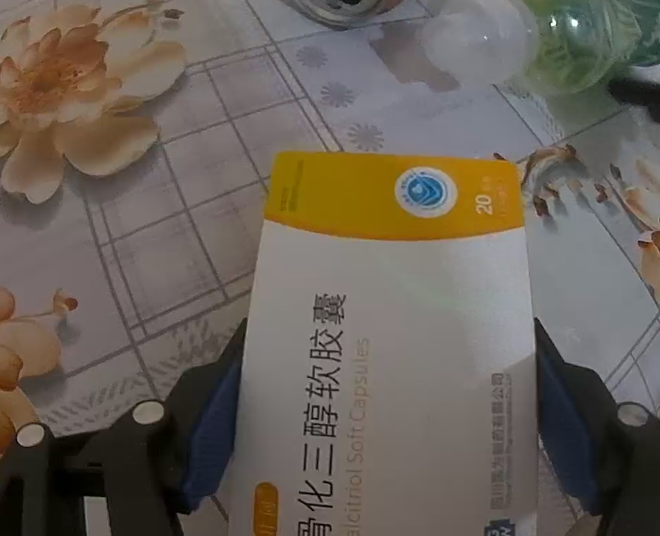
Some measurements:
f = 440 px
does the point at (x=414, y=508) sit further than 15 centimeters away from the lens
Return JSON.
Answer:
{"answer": false}
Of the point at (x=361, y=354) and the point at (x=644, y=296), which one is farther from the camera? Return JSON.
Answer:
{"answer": "point at (x=644, y=296)"}
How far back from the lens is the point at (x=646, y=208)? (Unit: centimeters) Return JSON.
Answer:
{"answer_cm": 18.7}
